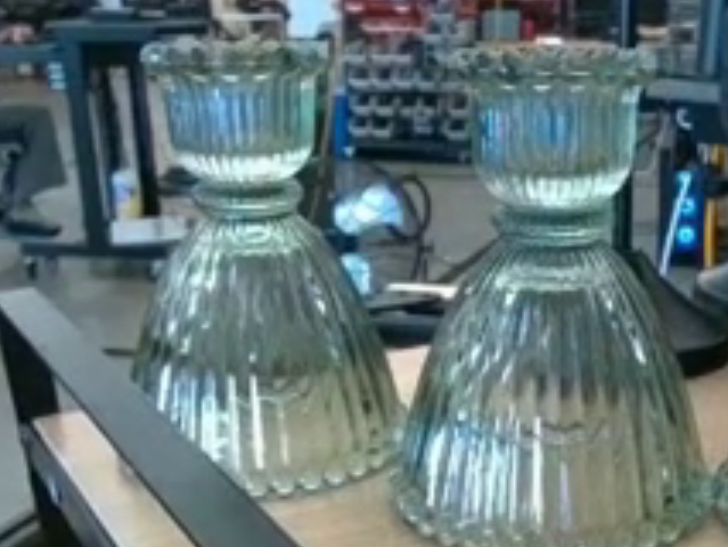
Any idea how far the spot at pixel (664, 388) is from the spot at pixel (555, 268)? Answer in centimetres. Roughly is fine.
3

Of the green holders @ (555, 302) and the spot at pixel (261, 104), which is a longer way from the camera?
spot at pixel (261, 104)

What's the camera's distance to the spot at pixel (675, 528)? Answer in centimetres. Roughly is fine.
19

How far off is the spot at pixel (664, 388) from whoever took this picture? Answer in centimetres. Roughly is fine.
20

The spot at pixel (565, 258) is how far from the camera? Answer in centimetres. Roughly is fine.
20

